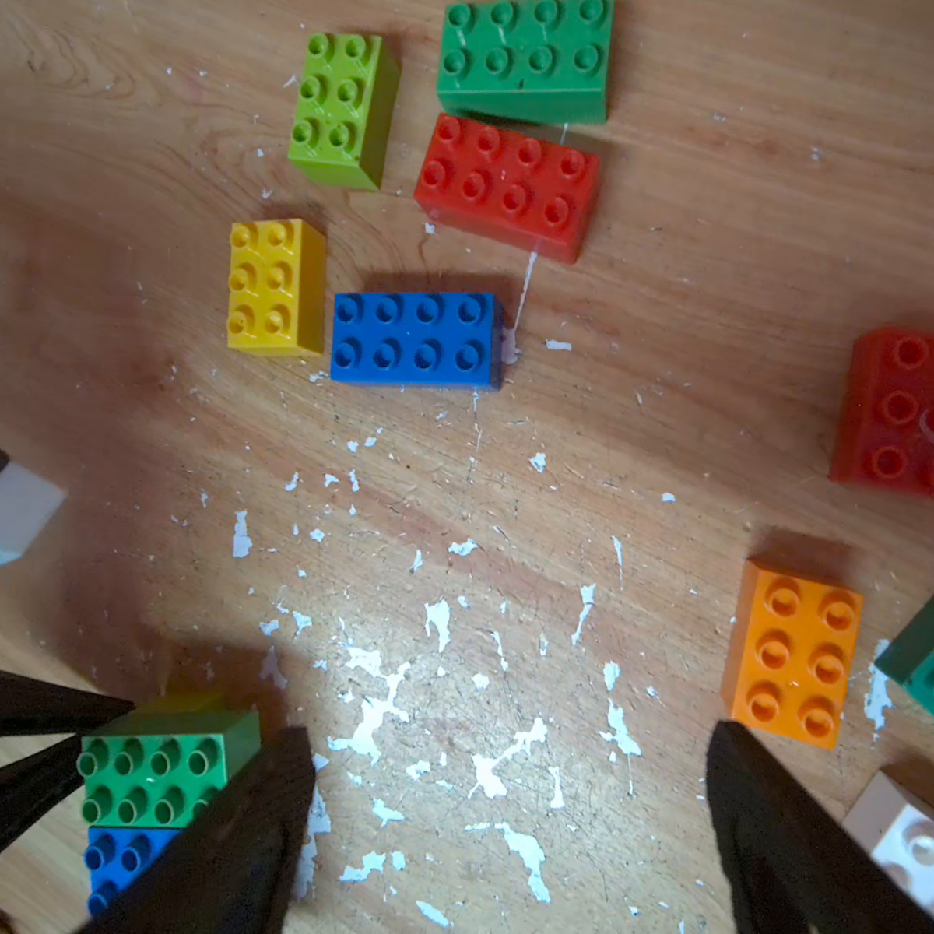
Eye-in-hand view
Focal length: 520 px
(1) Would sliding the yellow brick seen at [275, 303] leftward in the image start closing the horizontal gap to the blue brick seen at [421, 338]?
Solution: No.
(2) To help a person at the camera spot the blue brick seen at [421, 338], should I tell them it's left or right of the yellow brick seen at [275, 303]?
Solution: Right.
